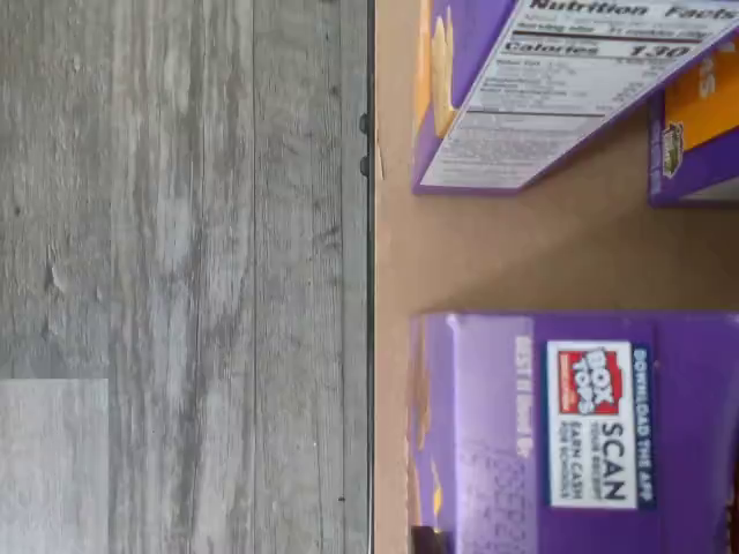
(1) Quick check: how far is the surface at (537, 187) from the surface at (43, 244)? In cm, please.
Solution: roughly 25.5cm
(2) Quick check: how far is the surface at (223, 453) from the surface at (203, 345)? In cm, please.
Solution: roughly 5.8cm
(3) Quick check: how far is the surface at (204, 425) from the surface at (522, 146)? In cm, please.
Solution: roughly 23.6cm
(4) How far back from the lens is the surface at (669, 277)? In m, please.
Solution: roughly 0.313m
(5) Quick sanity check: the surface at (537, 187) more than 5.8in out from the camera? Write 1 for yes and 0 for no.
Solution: 1
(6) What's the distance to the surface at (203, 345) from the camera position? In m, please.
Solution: roughly 0.372m
